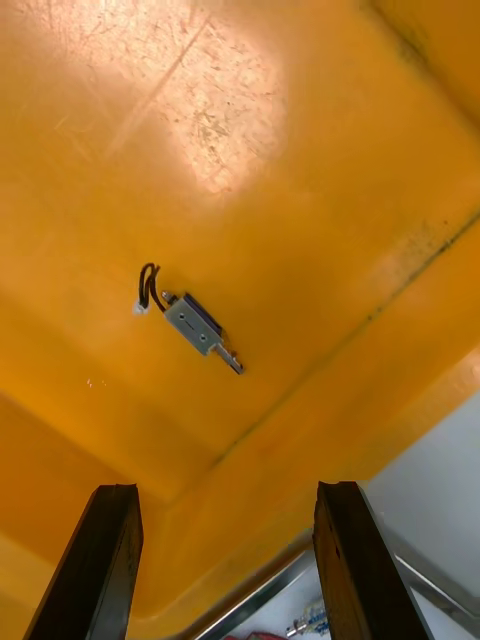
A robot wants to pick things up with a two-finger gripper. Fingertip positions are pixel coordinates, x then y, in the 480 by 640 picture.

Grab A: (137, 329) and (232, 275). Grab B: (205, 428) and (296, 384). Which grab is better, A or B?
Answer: A

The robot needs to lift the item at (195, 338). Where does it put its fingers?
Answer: [[186, 356], [237, 313]]

